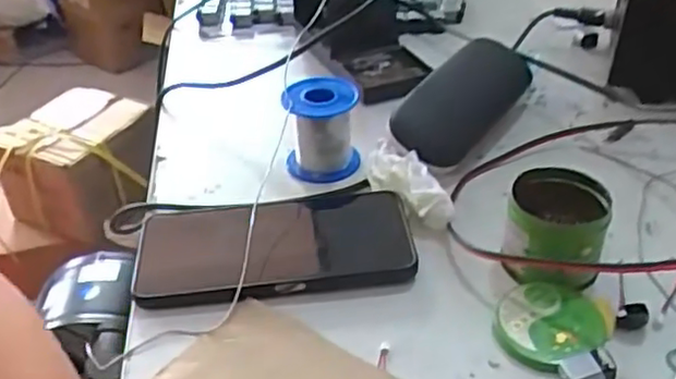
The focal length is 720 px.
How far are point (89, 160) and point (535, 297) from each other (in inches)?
44.25

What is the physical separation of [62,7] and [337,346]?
2.13 m

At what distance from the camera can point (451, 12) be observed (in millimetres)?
692

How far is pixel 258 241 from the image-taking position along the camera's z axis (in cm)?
45.0

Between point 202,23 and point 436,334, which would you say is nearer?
point 436,334

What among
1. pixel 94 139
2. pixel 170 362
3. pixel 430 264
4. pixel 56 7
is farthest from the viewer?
pixel 56 7

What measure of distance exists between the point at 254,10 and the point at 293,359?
442 millimetres

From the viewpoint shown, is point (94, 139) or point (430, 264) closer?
point (430, 264)

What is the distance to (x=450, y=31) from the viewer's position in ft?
2.23

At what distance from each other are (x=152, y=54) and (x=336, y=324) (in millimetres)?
2019

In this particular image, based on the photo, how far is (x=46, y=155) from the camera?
4.487ft

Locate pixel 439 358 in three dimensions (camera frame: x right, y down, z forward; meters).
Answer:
(0.053, 0.088, 0.371)

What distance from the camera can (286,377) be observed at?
0.37m

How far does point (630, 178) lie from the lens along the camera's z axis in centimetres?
48.9

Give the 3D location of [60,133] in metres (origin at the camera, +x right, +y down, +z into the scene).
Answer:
(-0.538, -0.109, 1.393)

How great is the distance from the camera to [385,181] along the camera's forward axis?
472 mm

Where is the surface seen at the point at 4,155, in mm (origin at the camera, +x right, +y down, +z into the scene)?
(-655, -68, 1414)

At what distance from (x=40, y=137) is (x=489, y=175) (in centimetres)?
111.7

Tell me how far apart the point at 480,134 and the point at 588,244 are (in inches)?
6.48

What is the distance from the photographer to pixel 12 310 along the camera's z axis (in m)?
0.26

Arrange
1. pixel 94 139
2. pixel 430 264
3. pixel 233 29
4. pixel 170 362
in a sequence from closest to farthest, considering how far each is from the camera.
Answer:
pixel 170 362
pixel 430 264
pixel 233 29
pixel 94 139

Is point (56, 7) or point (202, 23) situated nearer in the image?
point (202, 23)

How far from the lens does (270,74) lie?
538 mm
